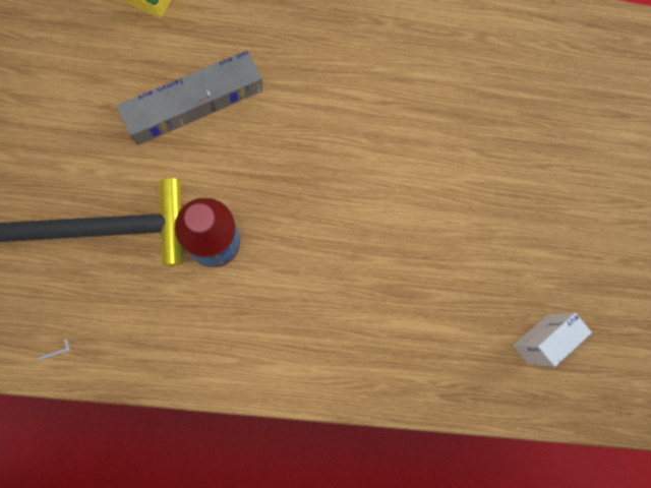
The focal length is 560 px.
(1) between the hammer near [63, 228] and the bottle near [208, 232] which is further from camera
Answer in a sentence.
Solution: It's the hammer.
(2) please estimate depth for the point at [334, 25]
Tell me briefly.
Solution: Roughly 80.8 cm.
(3) Where along the depth axis is the point at [611, 261], counting from the camera? Answer in a sentence.
Solution: I'd estimate 79.2 cm.
